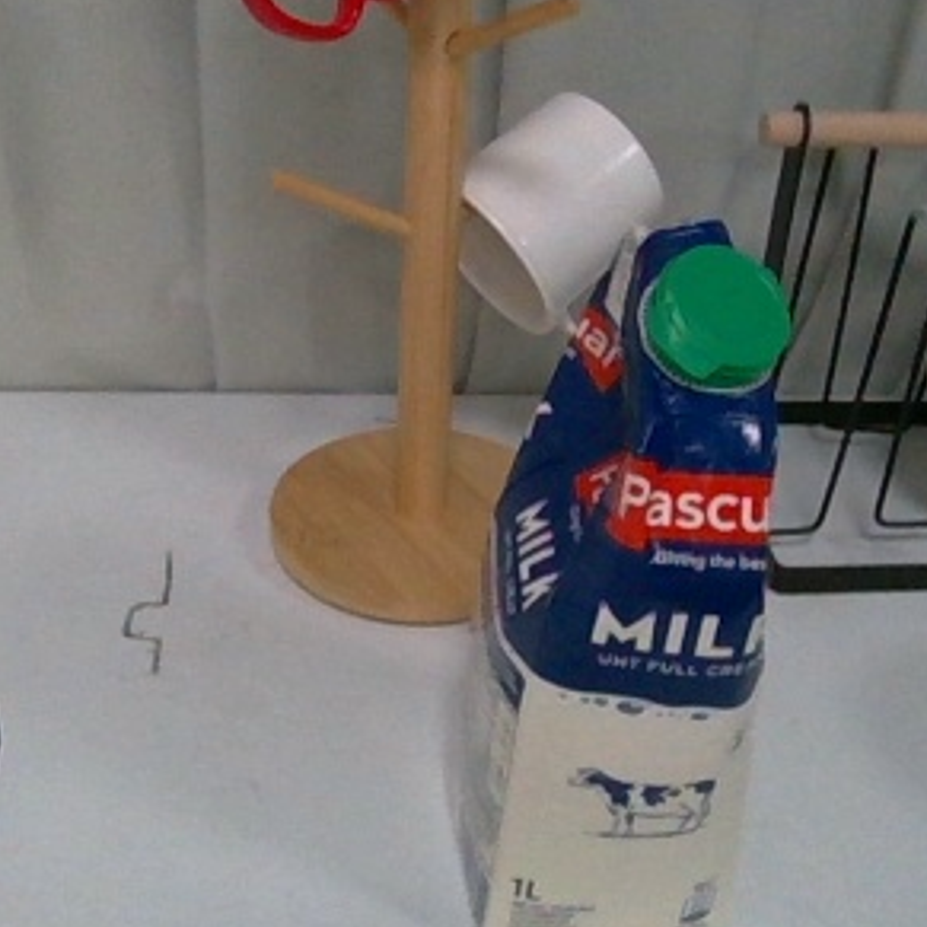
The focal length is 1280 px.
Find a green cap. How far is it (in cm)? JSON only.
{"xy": [718, 329], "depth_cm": 27.2}
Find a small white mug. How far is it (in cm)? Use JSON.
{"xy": [562, 186], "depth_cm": 46.7}
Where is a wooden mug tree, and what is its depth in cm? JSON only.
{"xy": [380, 520], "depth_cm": 52.7}
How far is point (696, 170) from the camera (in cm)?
55.7
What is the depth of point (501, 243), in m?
0.48
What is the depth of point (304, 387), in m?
0.64
